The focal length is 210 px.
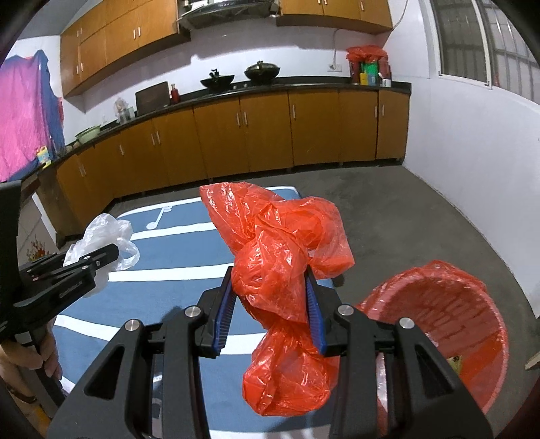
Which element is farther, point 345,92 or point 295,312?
point 345,92

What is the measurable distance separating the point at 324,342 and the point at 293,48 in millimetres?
2333

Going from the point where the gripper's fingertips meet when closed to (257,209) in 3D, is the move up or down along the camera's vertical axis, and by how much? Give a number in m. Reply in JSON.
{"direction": "up", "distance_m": 0.043}

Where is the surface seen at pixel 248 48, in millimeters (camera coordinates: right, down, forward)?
(-206, -1707, 1542)

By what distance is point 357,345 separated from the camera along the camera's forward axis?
0.177ft

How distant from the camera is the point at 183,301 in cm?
28.3

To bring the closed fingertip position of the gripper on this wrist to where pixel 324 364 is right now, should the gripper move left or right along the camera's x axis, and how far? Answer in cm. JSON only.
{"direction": "right", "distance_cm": 3.0}

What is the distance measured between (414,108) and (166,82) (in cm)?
245.9

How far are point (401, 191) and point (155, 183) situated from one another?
7.098ft

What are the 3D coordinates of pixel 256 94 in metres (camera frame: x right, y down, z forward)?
(-0.099, -0.963, 1.388)

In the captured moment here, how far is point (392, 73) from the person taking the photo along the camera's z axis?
1.46m

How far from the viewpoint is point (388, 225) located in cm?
112.8

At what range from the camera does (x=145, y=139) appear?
1.49 m

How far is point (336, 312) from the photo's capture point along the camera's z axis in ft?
0.23

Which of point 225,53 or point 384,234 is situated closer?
point 384,234

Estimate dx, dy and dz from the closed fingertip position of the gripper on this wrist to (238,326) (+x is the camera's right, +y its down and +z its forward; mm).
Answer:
(-42, 102, 116)

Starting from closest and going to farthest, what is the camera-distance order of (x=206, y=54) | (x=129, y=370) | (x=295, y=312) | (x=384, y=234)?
(x=129, y=370)
(x=295, y=312)
(x=384, y=234)
(x=206, y=54)

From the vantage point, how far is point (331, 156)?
1726 millimetres

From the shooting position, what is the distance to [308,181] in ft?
5.46

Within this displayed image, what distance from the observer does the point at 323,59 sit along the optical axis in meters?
1.63

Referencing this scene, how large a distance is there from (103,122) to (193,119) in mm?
1518

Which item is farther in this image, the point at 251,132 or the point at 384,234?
the point at 251,132

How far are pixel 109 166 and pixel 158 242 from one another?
185.1cm

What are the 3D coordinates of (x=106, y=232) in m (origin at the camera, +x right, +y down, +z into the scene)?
(-0.174, 0.014, 0.171)

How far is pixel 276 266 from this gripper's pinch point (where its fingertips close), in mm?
35

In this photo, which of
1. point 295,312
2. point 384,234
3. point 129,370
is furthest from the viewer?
point 384,234

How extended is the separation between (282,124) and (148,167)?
125.6 cm
